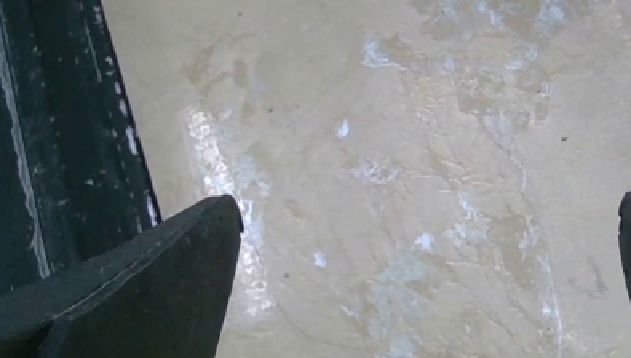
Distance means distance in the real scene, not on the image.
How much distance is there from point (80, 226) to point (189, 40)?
0.121 metres

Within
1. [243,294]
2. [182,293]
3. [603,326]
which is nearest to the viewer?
[182,293]

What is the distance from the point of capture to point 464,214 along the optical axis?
34.3 centimetres

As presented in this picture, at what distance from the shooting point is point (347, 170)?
0.369 meters

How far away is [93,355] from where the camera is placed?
0.310 feet

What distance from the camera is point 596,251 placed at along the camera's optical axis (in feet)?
1.042

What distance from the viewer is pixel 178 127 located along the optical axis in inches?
16.07

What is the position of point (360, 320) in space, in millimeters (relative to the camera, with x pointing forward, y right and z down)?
(343, 23, 68)

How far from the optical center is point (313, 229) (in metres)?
0.365

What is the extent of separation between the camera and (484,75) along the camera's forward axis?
0.362 metres

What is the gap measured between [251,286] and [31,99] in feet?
0.600

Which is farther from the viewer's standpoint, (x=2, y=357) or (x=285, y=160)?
(x=285, y=160)

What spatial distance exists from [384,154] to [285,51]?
8.9cm

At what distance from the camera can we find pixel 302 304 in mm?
354

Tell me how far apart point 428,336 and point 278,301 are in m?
0.078

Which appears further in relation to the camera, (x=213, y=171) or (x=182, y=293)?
(x=213, y=171)

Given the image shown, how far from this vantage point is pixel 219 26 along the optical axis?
423 mm

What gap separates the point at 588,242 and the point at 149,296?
0.261 m

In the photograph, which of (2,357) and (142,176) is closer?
(2,357)

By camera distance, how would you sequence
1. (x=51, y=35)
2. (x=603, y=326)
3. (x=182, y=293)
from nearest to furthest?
(x=182, y=293)
(x=603, y=326)
(x=51, y=35)

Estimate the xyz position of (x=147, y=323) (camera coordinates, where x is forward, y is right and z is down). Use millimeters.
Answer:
(109, -24, 21)

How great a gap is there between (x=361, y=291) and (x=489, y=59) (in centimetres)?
14.0

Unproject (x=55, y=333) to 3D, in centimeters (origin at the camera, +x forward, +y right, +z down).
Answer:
(8.7, -2.9, 1.8)
